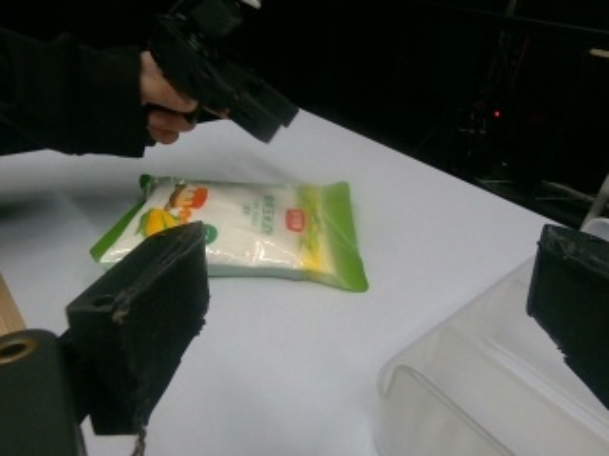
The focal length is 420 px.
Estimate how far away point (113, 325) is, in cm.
6.0
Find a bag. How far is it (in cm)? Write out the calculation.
Location: (250, 228)
Endpoints: (124, 216), (357, 237)
Span in the image = √((357 − 124)² + (237 − 216)²) = 234 px
Physical span ≈ 21.5 cm
Distance from the camera = focal length × physical span ÷ span in the image = 420 × 21.5 ÷ 234 = 38.6 cm
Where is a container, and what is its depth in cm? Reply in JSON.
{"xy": [497, 380], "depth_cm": 22.5}
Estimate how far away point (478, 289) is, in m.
0.370
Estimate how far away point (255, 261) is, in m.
0.343
